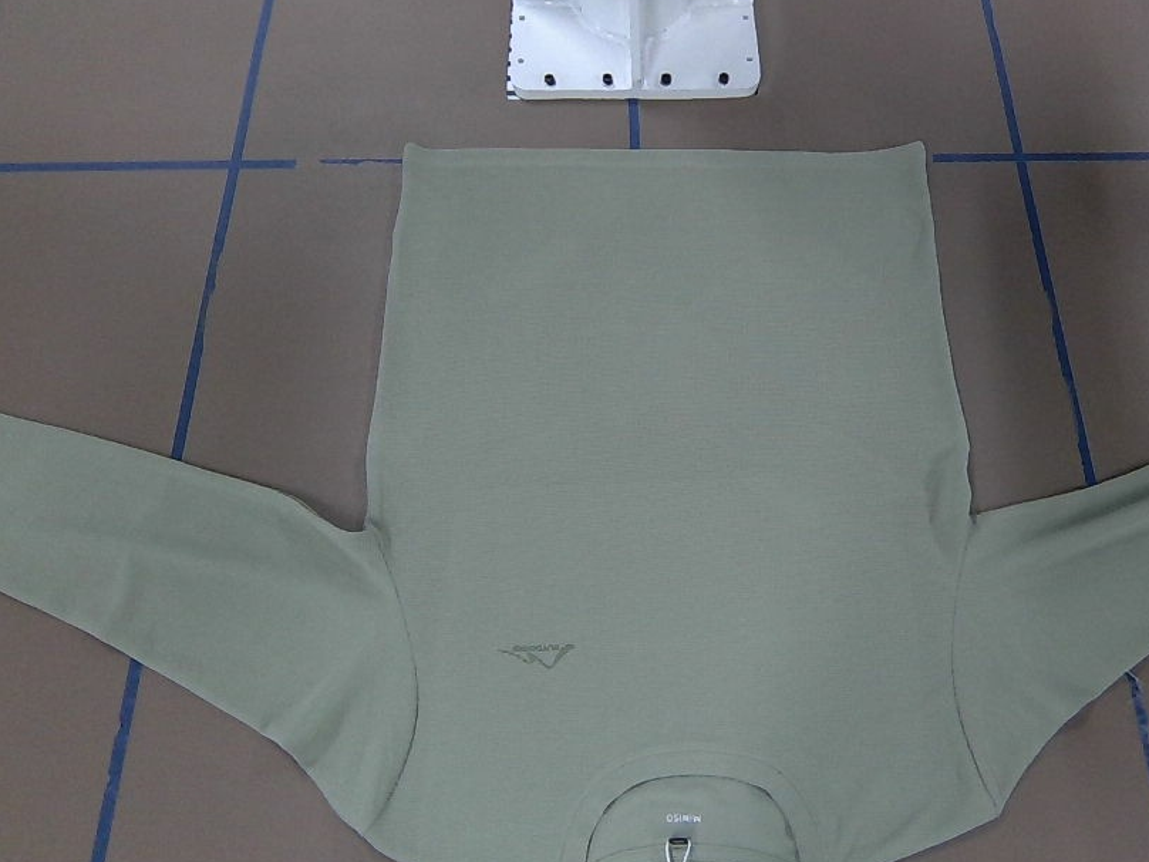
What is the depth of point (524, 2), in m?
1.06
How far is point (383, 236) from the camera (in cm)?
94.9
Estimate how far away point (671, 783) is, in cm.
74.8
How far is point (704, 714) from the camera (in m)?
0.77
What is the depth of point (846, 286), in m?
0.94
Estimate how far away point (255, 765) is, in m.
0.75
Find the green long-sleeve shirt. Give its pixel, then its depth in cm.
(666, 591), 81.4 cm
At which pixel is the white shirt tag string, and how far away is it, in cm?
(687, 849), 72.6 cm
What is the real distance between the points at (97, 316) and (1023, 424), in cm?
85.0
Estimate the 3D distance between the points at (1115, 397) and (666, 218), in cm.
46.0
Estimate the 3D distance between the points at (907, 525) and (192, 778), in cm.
59.9
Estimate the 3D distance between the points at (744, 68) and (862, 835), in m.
0.75
